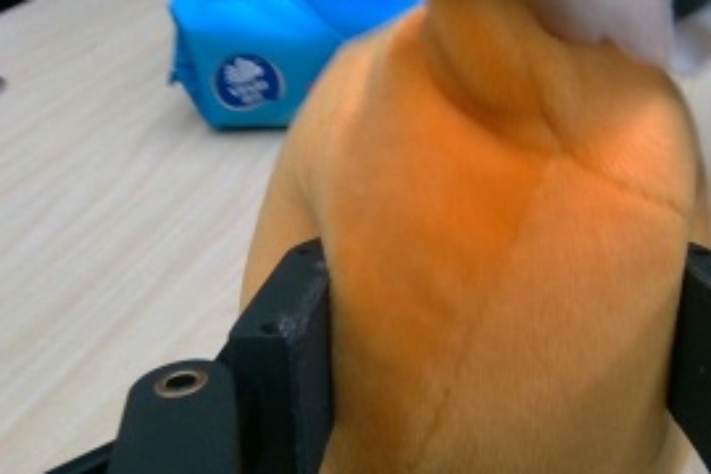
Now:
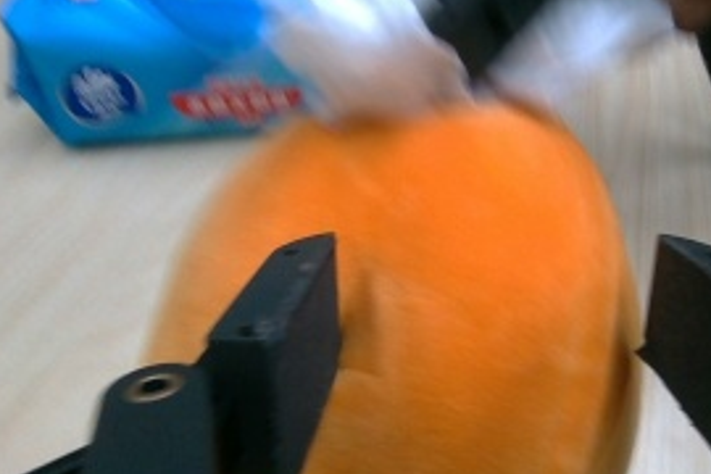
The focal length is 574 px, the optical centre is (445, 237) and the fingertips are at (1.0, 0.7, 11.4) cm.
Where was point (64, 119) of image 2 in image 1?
[214, 106]
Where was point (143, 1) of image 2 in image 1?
out of view
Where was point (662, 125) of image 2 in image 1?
out of view
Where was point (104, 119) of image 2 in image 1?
[249, 107]
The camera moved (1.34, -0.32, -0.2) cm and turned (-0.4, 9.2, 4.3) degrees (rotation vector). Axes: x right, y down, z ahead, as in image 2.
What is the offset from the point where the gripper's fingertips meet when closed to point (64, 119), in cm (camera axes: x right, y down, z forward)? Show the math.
In image 1: (214, 106)
Lens distortion: small, but the parallax is too slight for a reliable depth
Depth by eye ≈ 27.2 cm
Right of the camera ≈ -18.3 cm
Down from the camera ≈ -5.6 cm
Offset = (right, down, depth) - fingertips = (-18.3, -5.6, 27.2) - (1.0, 0.7, 11.4) = (-19.3, -6.3, 15.8) cm
Would closing now pinch that exact spot? no
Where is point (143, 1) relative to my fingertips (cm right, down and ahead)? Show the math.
In image 1: out of view, so can't triangulate
Depth by eye ≈ 25.9 cm
Right of the camera ≈ -13.8 cm
Down from the camera ≈ -10.8 cm
Offset = (right, down, depth) - fingertips = (-13.8, -10.8, 25.9) - (1.0, 0.7, 11.4) = (-14.8, -11.5, 14.5) cm
Would closing now pinch that exact spot? no
